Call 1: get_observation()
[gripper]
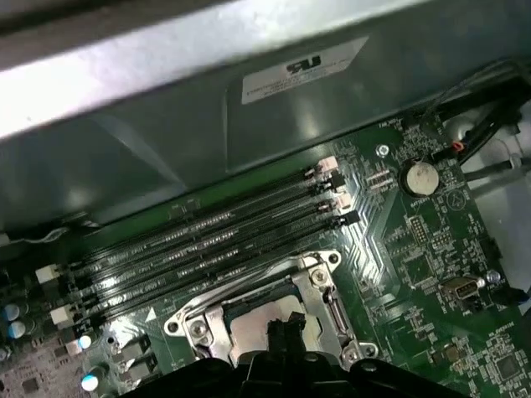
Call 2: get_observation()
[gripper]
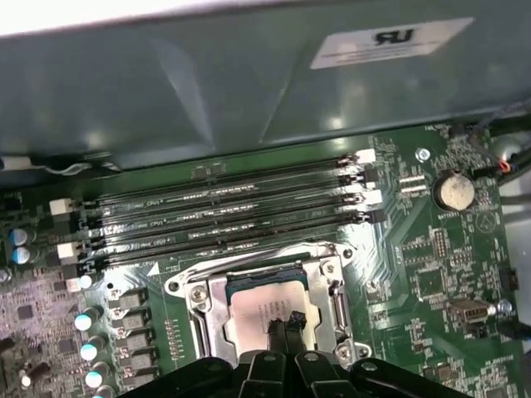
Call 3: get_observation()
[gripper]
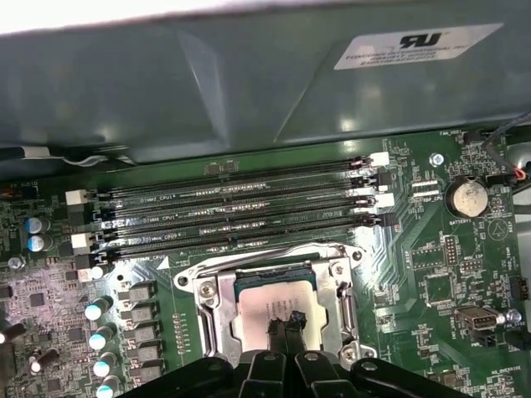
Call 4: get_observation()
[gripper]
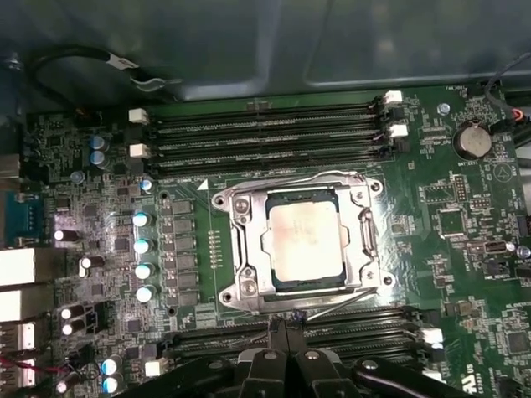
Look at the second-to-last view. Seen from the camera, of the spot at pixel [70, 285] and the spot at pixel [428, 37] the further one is the spot at pixel [70, 285].
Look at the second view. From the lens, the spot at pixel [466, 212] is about 0.191 m away.
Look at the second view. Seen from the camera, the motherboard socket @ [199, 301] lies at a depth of 0.170 m.
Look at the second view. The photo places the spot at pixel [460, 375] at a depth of 0.190 m.
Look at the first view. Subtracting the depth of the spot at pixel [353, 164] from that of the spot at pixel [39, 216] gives -0.065 m.
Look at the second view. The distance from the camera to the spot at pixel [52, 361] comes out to 0.168 m.
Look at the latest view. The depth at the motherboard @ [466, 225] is 0.205 m.
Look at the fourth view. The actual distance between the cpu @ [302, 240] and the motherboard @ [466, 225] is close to 0.105 m.
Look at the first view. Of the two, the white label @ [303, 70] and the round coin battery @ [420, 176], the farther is the round coin battery.
